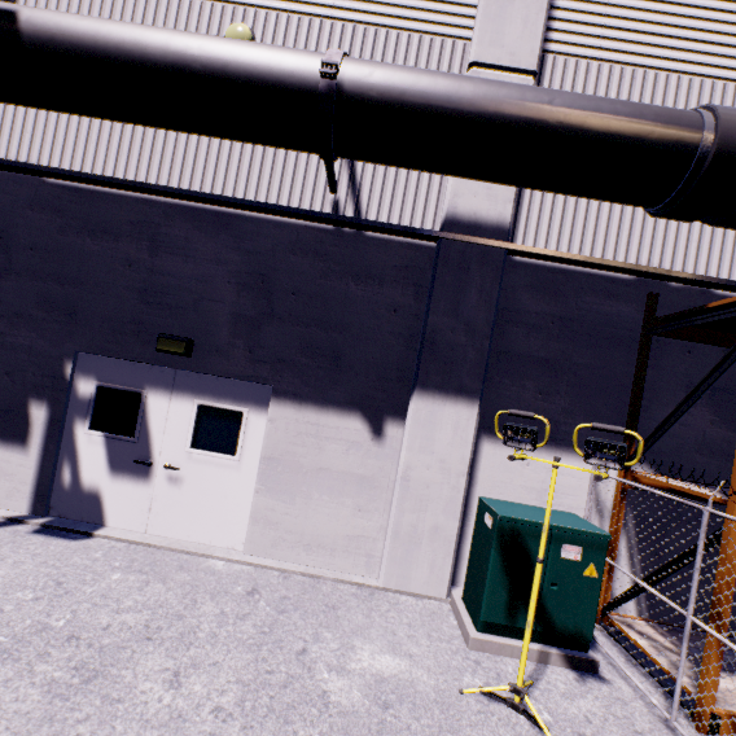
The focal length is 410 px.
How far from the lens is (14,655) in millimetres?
3331

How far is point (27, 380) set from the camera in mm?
6071

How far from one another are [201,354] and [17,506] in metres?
3.52

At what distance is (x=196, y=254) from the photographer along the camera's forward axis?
619 centimetres

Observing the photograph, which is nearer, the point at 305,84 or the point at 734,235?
the point at 305,84

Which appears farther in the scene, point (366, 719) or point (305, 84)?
point (305, 84)

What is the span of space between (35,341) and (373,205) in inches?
214

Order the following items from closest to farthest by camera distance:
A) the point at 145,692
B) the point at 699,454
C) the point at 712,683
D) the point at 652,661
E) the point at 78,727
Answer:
the point at 78,727
the point at 145,692
the point at 712,683
the point at 652,661
the point at 699,454

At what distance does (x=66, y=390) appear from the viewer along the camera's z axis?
19.9ft

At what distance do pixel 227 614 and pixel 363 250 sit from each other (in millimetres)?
5010

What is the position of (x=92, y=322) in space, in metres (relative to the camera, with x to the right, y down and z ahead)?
(-4.10, -0.68, 6.13)

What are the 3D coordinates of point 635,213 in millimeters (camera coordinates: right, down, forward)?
(3902, -2248, 6225)

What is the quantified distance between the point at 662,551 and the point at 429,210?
596 cm

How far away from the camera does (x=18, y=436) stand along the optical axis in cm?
602

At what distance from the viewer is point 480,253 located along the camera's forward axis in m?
5.98

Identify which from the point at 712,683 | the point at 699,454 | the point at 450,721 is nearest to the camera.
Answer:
the point at 450,721

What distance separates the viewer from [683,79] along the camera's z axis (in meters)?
6.35

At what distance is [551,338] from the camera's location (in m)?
6.11

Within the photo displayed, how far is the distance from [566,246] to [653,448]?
10.4 feet

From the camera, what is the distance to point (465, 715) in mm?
3587

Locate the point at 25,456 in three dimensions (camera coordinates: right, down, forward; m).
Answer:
(-5.08, 1.32, 6.00)

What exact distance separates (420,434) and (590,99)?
14.4 feet

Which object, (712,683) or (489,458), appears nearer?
(712,683)
